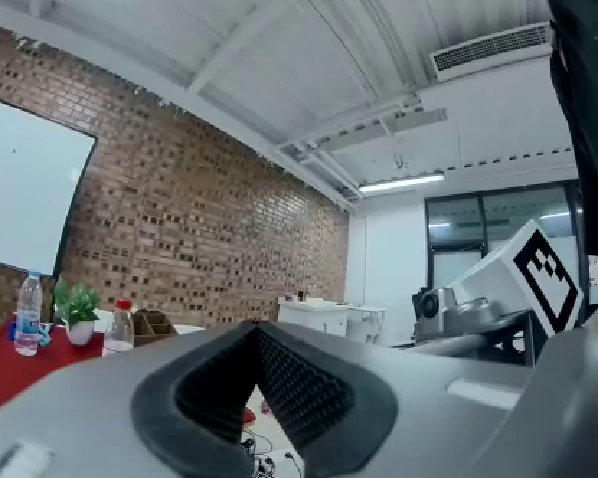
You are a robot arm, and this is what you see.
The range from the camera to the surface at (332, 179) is 384.6 cm.
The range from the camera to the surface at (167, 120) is 156.2 cm.
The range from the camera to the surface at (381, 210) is 402.1 cm.
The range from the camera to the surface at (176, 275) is 164.5 cm.
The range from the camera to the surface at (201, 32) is 126.5 cm.
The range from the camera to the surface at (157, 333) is 67.0 cm.
